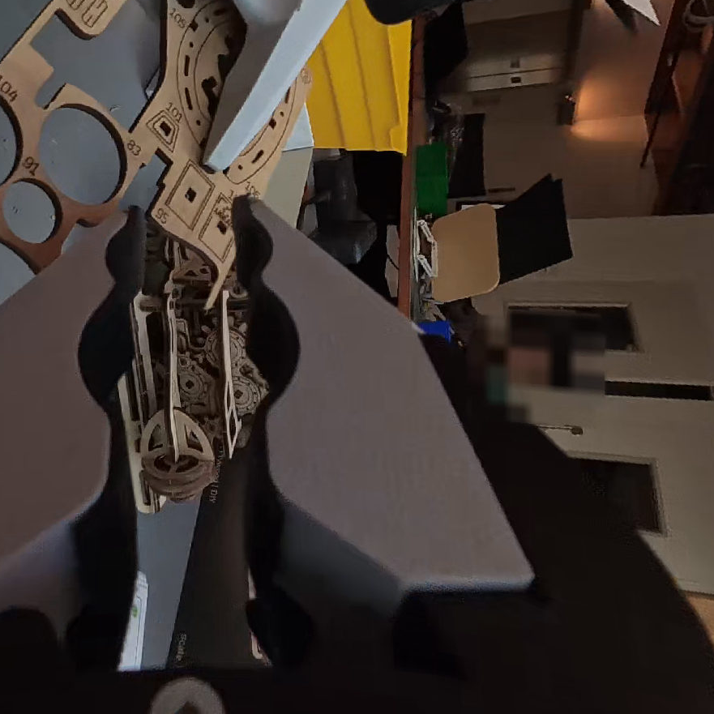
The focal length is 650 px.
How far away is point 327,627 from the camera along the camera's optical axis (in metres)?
0.069

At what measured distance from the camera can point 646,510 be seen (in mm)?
4703

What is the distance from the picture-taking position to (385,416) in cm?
8.7

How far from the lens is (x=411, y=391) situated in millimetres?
91

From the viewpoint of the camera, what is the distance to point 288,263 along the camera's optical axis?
11.2 cm

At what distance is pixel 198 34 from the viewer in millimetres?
156

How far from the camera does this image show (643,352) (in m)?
5.095

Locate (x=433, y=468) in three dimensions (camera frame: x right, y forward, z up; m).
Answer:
(0.007, 0.082, -0.012)

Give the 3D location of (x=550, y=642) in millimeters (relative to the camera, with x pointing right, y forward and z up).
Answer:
(16, 69, -25)

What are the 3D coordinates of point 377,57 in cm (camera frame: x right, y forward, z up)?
(1.3, 48.7, 22.9)

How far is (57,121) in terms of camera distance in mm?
235

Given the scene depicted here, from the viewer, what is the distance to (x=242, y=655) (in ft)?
1.162
